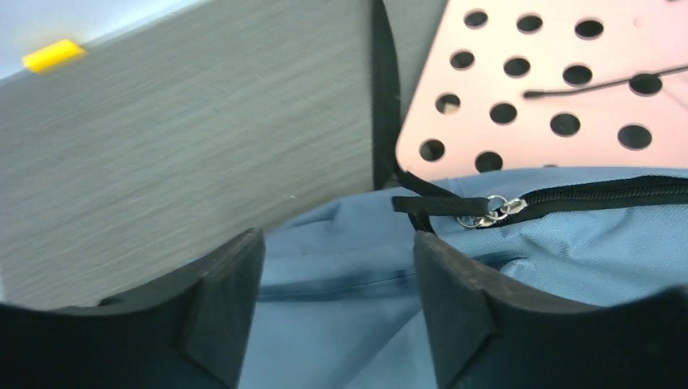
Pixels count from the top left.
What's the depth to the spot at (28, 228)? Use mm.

It's roughly 326mm from the lens.

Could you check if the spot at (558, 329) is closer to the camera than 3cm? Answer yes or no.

no

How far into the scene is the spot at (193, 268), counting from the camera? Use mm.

Approximately 101mm.

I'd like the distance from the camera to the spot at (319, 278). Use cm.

Looks like 19.4cm.

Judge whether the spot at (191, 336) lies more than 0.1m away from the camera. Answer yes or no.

no

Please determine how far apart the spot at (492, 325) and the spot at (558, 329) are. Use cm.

Best guess: 1.9cm.

